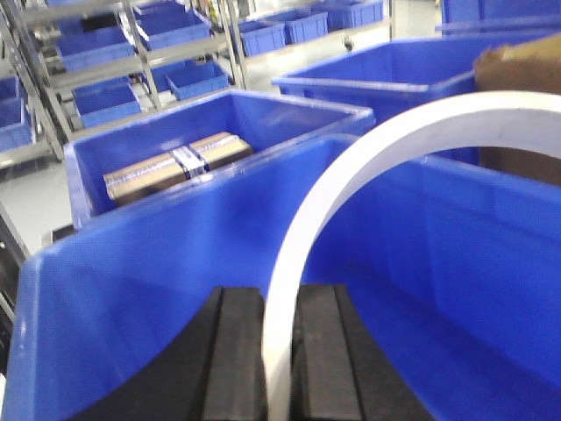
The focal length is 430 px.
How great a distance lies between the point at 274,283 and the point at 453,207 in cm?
27.8

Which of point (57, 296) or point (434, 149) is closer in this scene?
point (434, 149)

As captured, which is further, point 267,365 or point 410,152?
point 410,152

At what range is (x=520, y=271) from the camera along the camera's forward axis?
0.314 m

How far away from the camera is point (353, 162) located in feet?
0.430

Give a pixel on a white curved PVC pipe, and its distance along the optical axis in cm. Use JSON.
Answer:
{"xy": [351, 167], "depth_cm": 13.0}

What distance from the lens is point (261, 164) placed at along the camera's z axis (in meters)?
0.474

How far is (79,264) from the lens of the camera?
0.397m

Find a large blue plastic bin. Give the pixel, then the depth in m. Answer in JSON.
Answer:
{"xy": [159, 264], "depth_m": 0.436}

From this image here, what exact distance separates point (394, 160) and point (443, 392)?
0.293m

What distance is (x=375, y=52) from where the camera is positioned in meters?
0.986

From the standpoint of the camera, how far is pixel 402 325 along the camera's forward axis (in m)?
0.421

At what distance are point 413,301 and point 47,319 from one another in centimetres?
33.6

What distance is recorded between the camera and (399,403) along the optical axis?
70 mm

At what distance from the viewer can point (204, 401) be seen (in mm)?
74

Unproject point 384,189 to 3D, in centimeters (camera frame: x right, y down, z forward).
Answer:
(11.3, -0.3, 42.3)

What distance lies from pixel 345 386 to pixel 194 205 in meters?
0.374

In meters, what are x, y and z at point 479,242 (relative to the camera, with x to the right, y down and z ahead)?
(0.163, 0.039, 0.337)

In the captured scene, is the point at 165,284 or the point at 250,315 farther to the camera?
the point at 165,284
